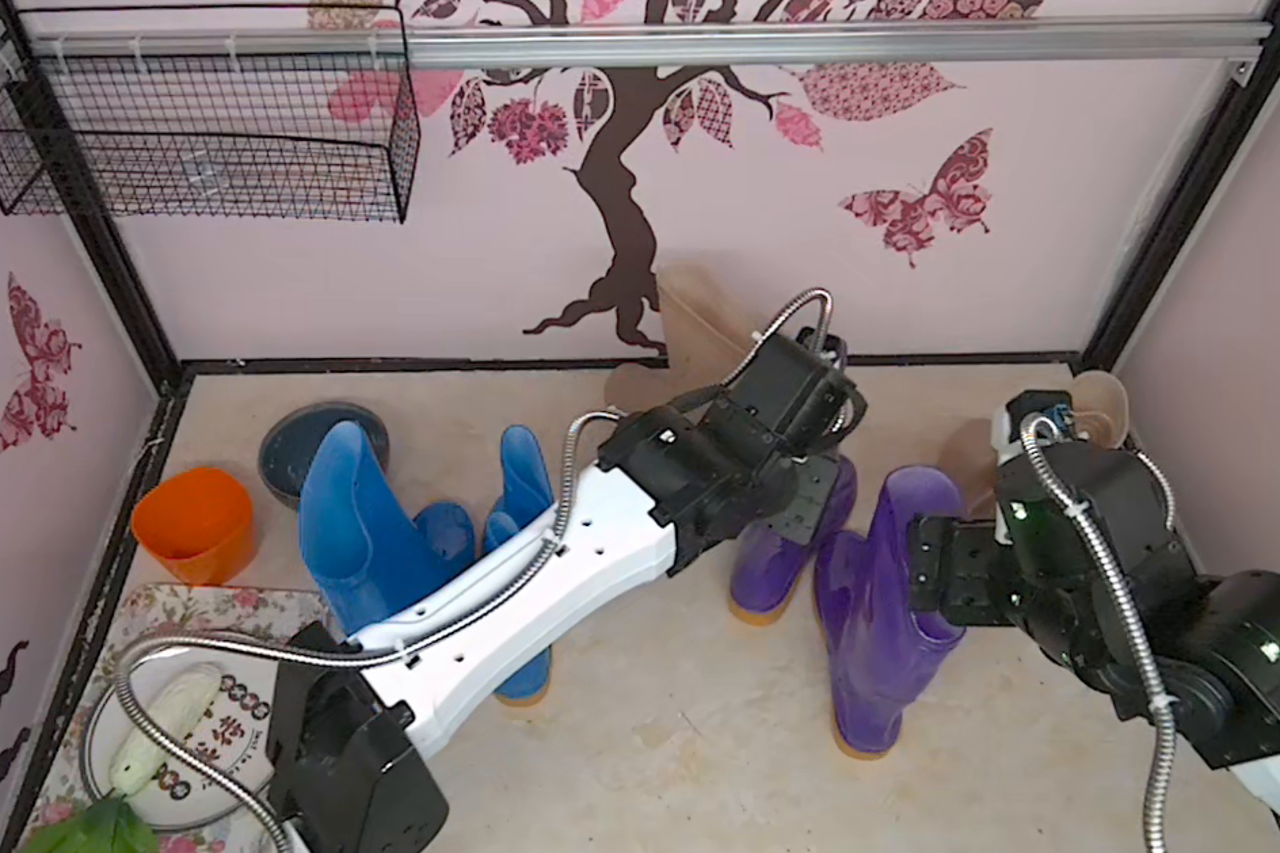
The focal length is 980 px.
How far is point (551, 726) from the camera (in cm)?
93.1
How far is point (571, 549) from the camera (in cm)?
52.4
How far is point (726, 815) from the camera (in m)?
0.876
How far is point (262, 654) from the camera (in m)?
0.463
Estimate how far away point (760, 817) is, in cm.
87.4
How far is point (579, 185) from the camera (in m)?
1.104
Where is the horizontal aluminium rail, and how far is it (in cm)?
(141, 48), 92.5 cm
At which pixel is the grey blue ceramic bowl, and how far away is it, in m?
(282, 446), 1.077 m
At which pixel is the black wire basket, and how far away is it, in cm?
(275, 141), 81.5 cm
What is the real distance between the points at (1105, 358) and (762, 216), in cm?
49.3
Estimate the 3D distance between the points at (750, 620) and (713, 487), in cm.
46.4
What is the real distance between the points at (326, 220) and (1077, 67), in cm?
78.4
